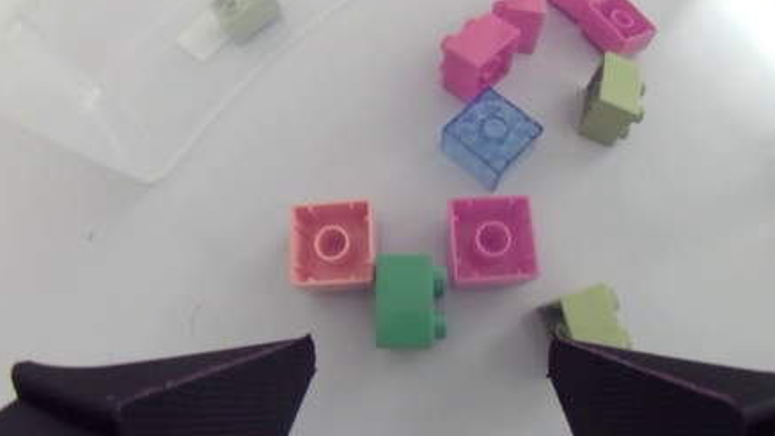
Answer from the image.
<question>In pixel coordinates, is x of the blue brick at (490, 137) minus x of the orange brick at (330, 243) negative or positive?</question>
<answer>positive</answer>
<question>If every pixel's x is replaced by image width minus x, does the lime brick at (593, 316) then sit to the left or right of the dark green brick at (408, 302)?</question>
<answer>left</answer>
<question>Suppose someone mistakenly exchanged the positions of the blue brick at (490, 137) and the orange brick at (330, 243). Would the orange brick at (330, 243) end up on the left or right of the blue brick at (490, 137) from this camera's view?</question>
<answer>right</answer>
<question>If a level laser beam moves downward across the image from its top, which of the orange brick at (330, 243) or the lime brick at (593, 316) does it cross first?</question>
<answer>the orange brick</answer>
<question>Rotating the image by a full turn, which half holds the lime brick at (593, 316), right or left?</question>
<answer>right</answer>
